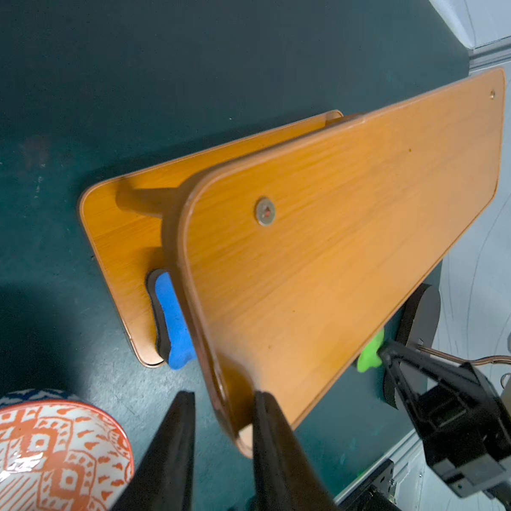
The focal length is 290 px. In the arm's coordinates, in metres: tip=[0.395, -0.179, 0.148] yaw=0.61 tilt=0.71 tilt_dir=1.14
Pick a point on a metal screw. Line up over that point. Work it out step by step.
Metal screw: at (265, 208)
Spot straight below the gripper: (225, 409)
Gap right in the image ≈ 0.011 m
Gap up in the image ≈ 0.062 m
Image right, in the arm's axes = (cos(yaw), sin(yaw)) = (cos(0.61), sin(0.61)) = (0.820, 0.573)
Image up, in the arm's axes = (-sin(yaw), cos(yaw)) = (-0.573, 0.820)
Move = gap right × image right + gap up × image up = 0.011 × (0.820, 0.573) + 0.062 × (-0.573, 0.820) = (-0.027, 0.057) m
Target = tip + move = (0.395, -0.179) + (-0.027, 0.057) = (0.368, -0.122) m
Length of the move = √((-0.027)² + 0.057²) = 0.063 m
Lined up before the move (within 0.02 m)? 0.063 ≥ 0.02, so no
